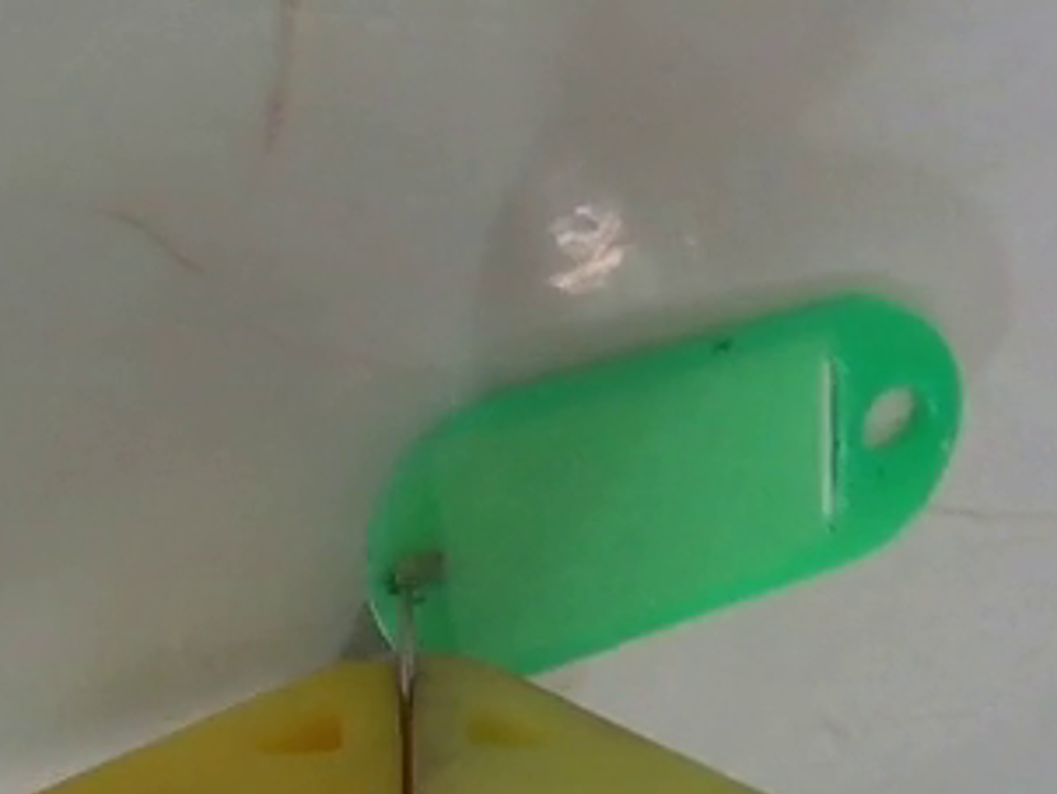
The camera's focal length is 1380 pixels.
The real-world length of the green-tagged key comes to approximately 5 centimetres.
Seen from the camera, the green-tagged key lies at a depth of 10 centimetres.
